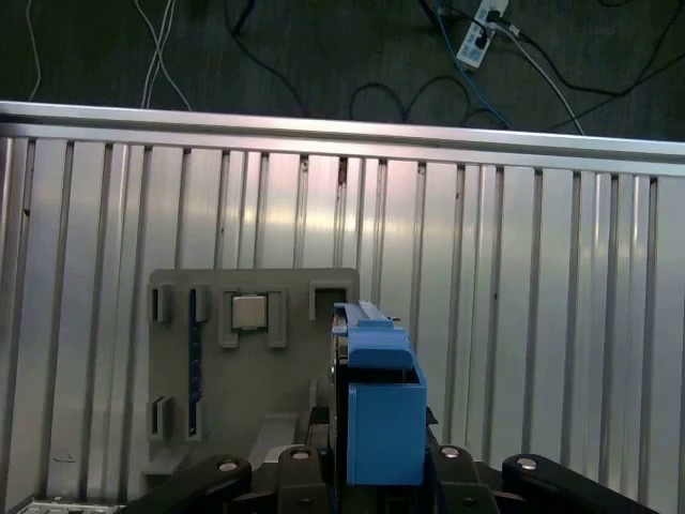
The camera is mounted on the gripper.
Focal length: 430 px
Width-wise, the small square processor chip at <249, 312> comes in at 32 mm.
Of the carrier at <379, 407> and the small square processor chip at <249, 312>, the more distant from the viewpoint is the small square processor chip.
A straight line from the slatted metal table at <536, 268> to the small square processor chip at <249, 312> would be 292 mm long.
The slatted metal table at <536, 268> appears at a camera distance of 433 mm.
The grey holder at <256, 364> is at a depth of 415 mm.
